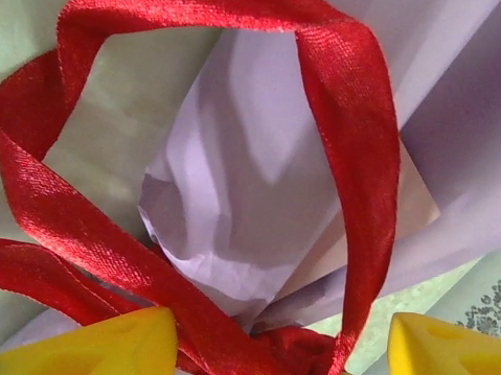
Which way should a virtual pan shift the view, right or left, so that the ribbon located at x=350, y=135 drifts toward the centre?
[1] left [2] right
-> [2]
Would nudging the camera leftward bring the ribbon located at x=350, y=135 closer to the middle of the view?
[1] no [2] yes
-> [1]
